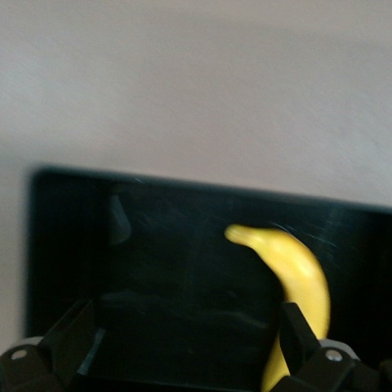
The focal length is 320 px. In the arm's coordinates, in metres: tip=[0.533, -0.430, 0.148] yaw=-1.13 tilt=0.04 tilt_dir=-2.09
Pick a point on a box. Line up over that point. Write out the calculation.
Box: at (66, 246)
Where the gripper would land: (192, 244)
Gap right in the image ≈ -0.111 m
Gap up in the image ≈ 0.009 m
Image right, in the arm's axes = (cos(yaw), sin(yaw)) = (cos(-1.13), sin(-1.13)) = (0.427, -0.904)
Image up, in the arm's axes = (-sin(yaw), cos(yaw)) = (0.904, 0.427)
Move = gap right × image right + gap up × image up = -0.111 × (0.427, -0.904) + 0.009 × (0.904, 0.427) = (-0.039, 0.104) m
New position = tip + move = (0.533, -0.430) + (-0.039, 0.104) = (0.494, -0.326) m
Distance to move = √((-0.039)² + 0.104²) = 0.111 m
Lined up to begin with (within 0.02 m)? 0.111 ≥ 0.02, so no
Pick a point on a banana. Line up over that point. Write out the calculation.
Banana: at (294, 270)
Where the gripper would land: (192, 244)
Gap right in the image ≈ 0.091 m
Gap up in the image ≈ -0.018 m
Image right, in the arm's axes = (cos(yaw), sin(yaw)) = (cos(-1.13), sin(-1.13)) = (0.427, -0.904)
Image up, in the arm's axes = (-sin(yaw), cos(yaw)) = (0.904, 0.427)
Move = gap right × image right + gap up × image up = 0.091 × (0.427, -0.904) + (-0.018) × (0.904, 0.427) = (0.023, -0.090) m
New position = tip + move = (0.533, -0.430) + (0.023, -0.090) = (0.556, -0.520) m
Distance to move = √(0.023² + (-0.090)²) = 0.093 m
Lined up to begin with (within 0.02 m)? 0.093 ≥ 0.02, so no
